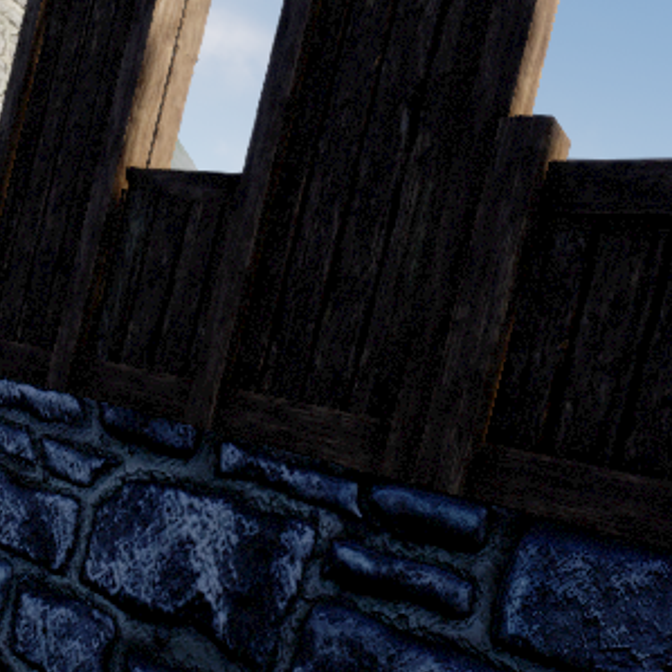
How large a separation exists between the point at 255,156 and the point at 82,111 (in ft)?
4.34

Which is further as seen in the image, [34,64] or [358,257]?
[34,64]

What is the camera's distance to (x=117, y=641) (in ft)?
9.43

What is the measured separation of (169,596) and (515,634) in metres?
1.46

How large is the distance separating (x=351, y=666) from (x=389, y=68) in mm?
2004

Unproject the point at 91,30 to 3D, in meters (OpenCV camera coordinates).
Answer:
(-1.10, -1.37, 3.98)

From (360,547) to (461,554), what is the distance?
377mm

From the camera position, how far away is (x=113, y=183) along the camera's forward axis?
348 cm

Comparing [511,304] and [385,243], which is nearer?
[511,304]

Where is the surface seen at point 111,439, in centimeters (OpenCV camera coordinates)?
(-93, 47, 321)

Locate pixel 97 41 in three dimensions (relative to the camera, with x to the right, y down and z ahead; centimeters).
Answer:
(-106, -130, 391)

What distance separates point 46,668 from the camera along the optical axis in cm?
311

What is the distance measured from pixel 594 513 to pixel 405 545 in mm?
643

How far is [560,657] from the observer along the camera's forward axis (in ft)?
5.76

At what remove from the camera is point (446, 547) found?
2.07 meters

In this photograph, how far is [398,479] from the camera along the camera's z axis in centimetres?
225

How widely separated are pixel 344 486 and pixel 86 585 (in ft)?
4.60

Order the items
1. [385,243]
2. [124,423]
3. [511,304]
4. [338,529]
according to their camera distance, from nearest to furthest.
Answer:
[511,304] → [338,529] → [385,243] → [124,423]

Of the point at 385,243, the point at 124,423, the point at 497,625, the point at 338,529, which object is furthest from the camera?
the point at 124,423

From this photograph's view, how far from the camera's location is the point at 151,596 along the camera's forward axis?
2.82 metres

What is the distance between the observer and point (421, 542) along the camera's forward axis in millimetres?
2130

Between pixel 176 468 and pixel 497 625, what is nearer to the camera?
pixel 497 625

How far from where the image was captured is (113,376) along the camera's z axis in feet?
10.5
